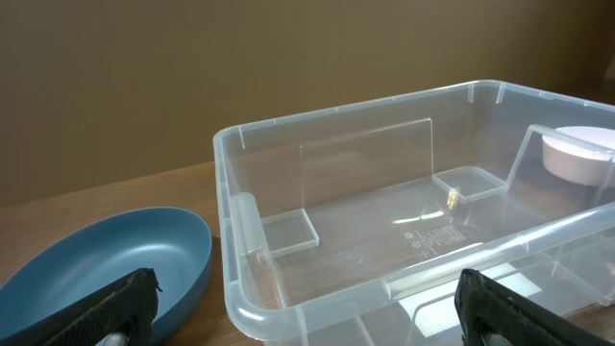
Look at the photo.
Measure the sideways offset of the blue bowl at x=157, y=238 from the jaws. [cm] -> 19.0 to the left
Is the container at x=385, y=192 positioned less than 70 cm from the arm's fingertips? -> Yes.
Given the gripper's current pointing direction, how far ahead of the fingertips is the blue bowl? [cm] -> 24.2
